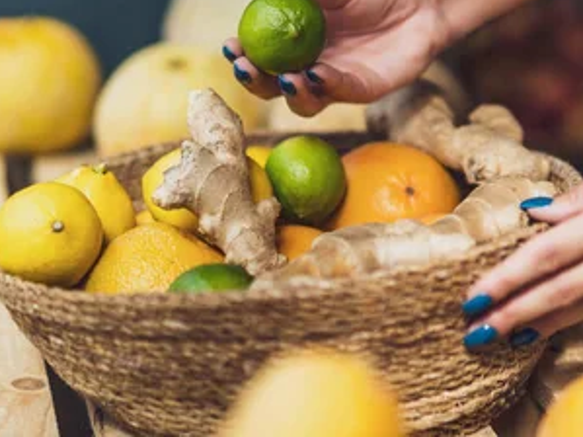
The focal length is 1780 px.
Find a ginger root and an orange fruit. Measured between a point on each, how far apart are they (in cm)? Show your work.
Ginger root: at (418, 237), depth ≈ 88.1 cm
Orange fruit: at (149, 260), depth ≈ 91.8 cm
Gap across the image ≈ 14.1 cm
Depth gap = 91.8 − 88.1 = 3.7 cm
Total distance = √(gap across the image² + depth gap²) = √(14.1² + 3.7²) = 14.6 cm
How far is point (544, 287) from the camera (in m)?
0.865
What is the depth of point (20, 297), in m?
0.870
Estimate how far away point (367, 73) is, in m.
1.097
